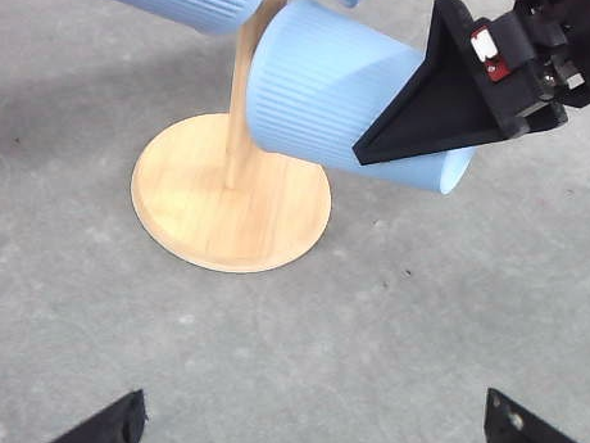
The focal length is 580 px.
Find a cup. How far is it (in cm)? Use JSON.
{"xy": [325, 77], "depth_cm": 28.9}
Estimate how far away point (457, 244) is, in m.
0.478
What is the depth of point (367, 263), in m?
0.450
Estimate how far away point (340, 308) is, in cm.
42.2
